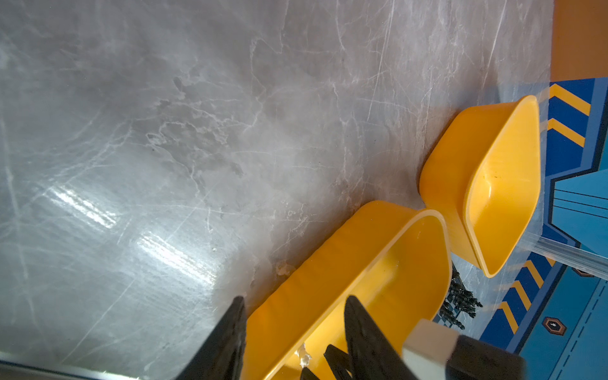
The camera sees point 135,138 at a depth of 0.129 m.
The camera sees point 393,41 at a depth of 0.212 m.
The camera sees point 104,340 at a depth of 0.150 m.
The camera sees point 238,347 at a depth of 0.081 m.
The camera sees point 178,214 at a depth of 0.153 m.
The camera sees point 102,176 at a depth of 0.126 m.
